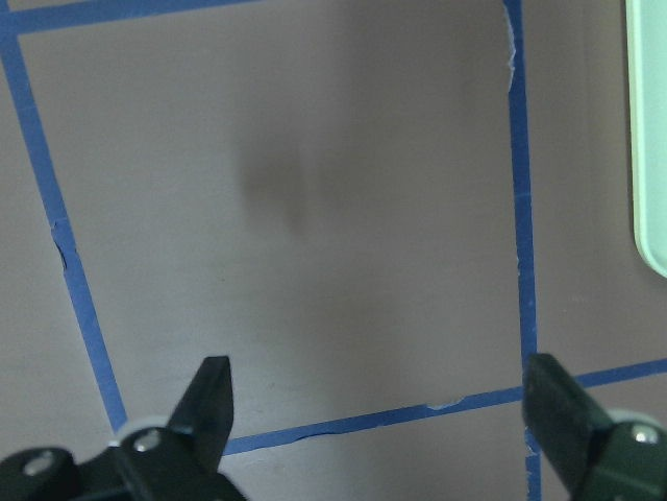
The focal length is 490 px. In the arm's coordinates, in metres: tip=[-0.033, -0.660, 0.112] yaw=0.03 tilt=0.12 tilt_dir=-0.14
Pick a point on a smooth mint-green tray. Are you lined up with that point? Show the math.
Smooth mint-green tray: at (649, 214)
Spot straight below the gripper: (344, 274)
Offset right in the image ≈ 0.172 m
Offset up in the image ≈ 0.029 m
Image right, in the arm's axes = (cos(yaw), sin(yaw)) = (cos(0.03), sin(0.03)) = (1.000, 0.030)
Image up, in the arm's axes = (-sin(yaw), cos(yaw)) = (-0.030, 1.000)
Move = offset right × image right + offset up × image up = 0.172 × (1.000, 0.030) + 0.029 × (-0.030, 1.000) = (0.171, 0.034) m
Goal = tip + move = (-0.033, -0.660) + (0.171, 0.034) = (0.138, -0.626) m
Length of the move = √(0.171² + 0.034²) = 0.174 m
Lined up (within 0.02 m)? 0.174 ≥ 0.02, so no
